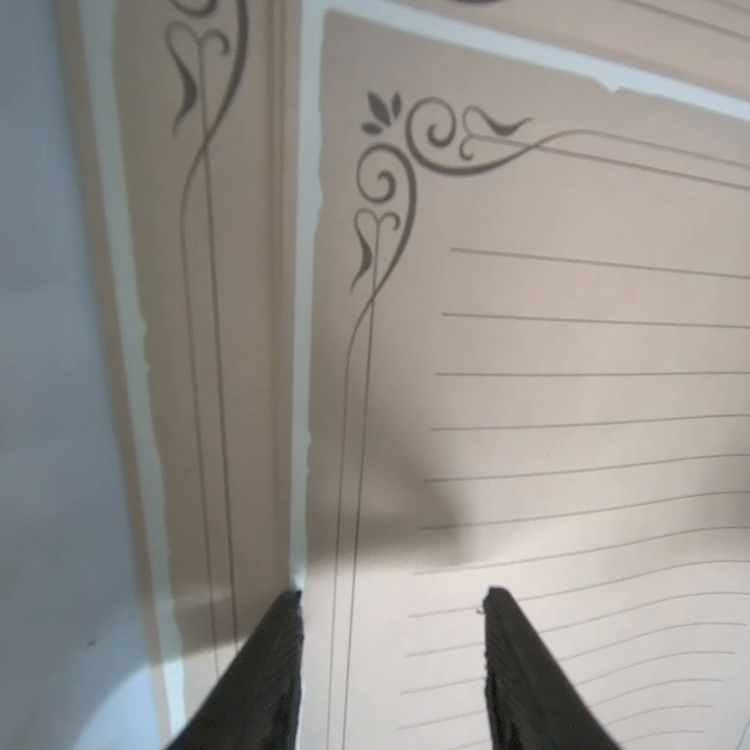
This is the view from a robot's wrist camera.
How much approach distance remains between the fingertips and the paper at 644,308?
3.2 centimetres
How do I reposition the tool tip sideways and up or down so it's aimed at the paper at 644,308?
right by 5.8 centimetres / up by 5.6 centimetres
